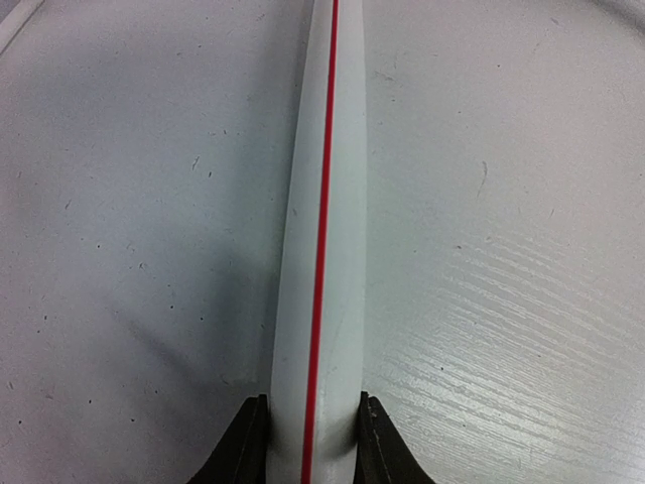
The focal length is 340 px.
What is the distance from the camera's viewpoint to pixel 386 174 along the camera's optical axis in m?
0.13

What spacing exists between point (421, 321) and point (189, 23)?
0.21 m

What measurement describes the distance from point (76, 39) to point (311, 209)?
257mm

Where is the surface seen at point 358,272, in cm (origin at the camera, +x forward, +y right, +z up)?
(11.0, 1.4, -1.2)

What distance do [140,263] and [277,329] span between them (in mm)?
64

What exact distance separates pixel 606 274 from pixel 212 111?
0.608ft

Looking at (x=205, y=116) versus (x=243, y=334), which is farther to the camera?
(x=205, y=116)

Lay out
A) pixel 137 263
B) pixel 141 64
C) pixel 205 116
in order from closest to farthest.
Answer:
pixel 137 263
pixel 205 116
pixel 141 64

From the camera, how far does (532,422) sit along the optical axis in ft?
0.29

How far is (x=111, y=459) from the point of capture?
0.10m

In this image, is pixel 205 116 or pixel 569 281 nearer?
pixel 569 281

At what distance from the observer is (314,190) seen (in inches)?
4.47

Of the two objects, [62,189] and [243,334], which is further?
[62,189]

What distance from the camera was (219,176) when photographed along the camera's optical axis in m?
0.13

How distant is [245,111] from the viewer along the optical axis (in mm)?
144

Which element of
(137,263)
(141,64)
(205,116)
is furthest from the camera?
(141,64)

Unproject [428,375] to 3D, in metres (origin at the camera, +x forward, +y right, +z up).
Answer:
(0.099, 0.036, -0.044)

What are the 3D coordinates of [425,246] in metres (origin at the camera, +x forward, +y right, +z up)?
(0.114, 0.038, -0.004)

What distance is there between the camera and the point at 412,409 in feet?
0.31

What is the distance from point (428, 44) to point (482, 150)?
0.225 ft

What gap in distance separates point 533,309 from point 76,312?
0.18 metres

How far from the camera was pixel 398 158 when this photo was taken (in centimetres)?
12.8

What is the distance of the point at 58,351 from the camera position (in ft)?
0.37
